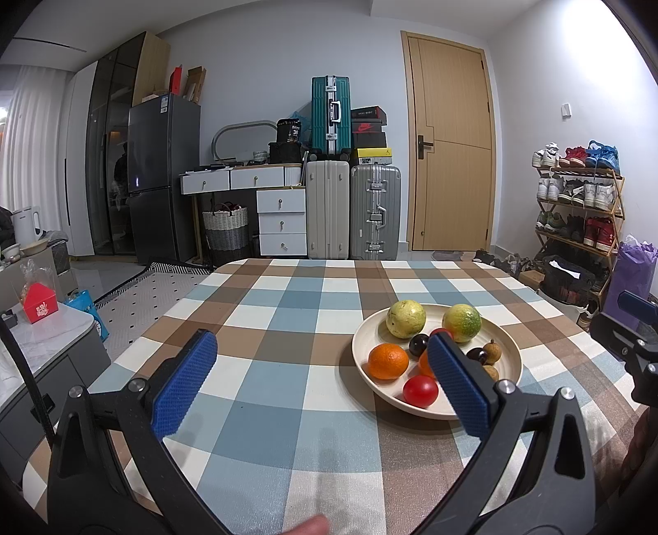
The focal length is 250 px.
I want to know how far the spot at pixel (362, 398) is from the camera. Approximately 0.21 m.
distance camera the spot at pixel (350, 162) Estimated at 1.74 m.
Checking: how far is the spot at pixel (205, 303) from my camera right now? Maybe 0.39 m.
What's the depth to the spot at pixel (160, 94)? I'd estimate 1.68 m.
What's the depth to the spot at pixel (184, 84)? Looks like 1.85 m.
